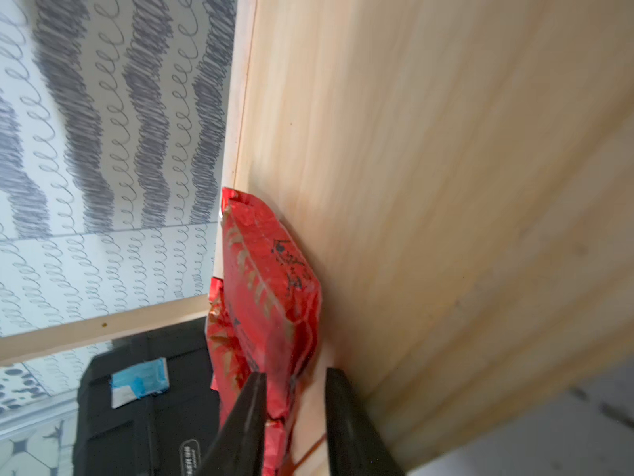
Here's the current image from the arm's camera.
1. How far from the camera would you say pixel (101, 177) is?
approx. 25.0 centimeters
2. Is distance camera to the red packet @ (270, 288) smaller than 5.4 centimeters? Answer yes or no.
no
3. How far does pixel (170, 263) lie from the point of view of this shot?
approx. 37.5 centimeters
4. Distance of pixel (364, 319) from the lens?
approx. 8.6 centimeters
5. Find the depth of pixel (561, 295).
approx. 4.6 centimeters
6. From the camera, how far is pixel (105, 365)?
approx. 36.7 centimeters
7. How far does pixel (561, 295) sit from pixel (414, 179)?
approx. 3.4 centimeters
